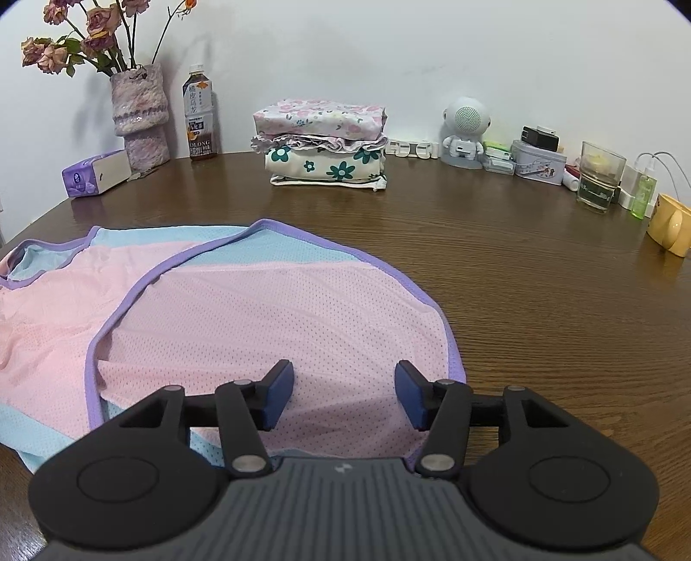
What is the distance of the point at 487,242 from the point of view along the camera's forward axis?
29.3cm

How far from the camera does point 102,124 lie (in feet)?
1.991

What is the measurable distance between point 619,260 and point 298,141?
1.413 feet

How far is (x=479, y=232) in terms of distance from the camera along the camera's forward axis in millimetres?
310

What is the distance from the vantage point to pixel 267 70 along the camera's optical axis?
52.3 cm

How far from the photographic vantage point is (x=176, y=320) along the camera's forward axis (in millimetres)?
199

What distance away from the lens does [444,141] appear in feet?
1.753

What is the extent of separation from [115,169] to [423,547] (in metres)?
0.697

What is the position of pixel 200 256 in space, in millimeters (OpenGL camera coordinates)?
(-128, 32, -265)

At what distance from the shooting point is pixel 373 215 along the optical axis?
33.2cm

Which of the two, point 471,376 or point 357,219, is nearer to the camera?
point 471,376

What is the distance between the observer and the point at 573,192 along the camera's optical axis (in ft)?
1.550

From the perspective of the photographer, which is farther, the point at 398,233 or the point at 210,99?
the point at 210,99

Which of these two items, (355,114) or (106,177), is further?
(106,177)

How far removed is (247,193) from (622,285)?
458 millimetres

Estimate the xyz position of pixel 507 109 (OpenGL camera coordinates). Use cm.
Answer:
(31.7, 35.6, -49.9)

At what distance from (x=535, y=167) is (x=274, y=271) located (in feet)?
1.697
